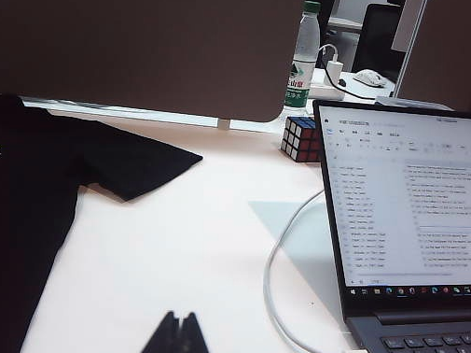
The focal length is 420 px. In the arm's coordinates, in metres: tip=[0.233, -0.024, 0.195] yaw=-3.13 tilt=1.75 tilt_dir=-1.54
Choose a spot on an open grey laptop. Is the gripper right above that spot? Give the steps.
Open grey laptop: at (420, 232)
Going straight down, the gripper lands: below the picture
Gap right in the picture ≈ 0.206 m
Gap up in the picture ≈ 0.277 m
Picture right, in the arm's axes = (cos(yaw), sin(yaw)) = (cos(-3.13), sin(-3.13)) = (-1.000, -0.012)
Picture up, in the arm's axes = (-sin(yaw), cos(yaw)) = (0.012, -1.000)
Move = gap right × picture right + gap up × picture up = 0.206 × (-1.000, -0.012) + 0.277 × (0.012, -1.000) = (-0.203, -0.279) m
Target = tip + move = (0.233, -0.024) + (-0.203, -0.279) = (0.030, -0.303) m
Length of the move = √((-0.203)² + (-0.279)²) = 0.345 m
Lined up (within 0.02 m)? 0.345 ≥ 0.02, so no
